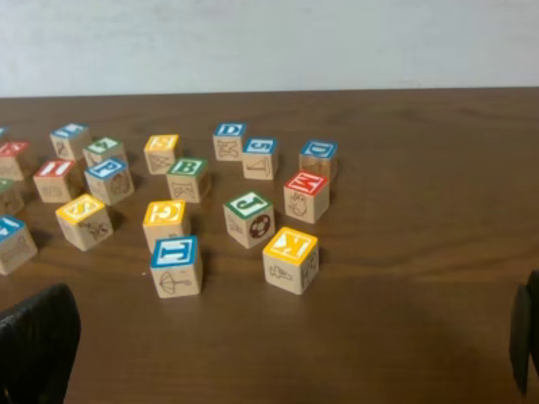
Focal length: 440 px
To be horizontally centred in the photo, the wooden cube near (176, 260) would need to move right.
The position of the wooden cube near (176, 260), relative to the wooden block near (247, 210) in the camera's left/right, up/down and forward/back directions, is 0.045 meters left, 0.030 meters down and 0.044 meters back.
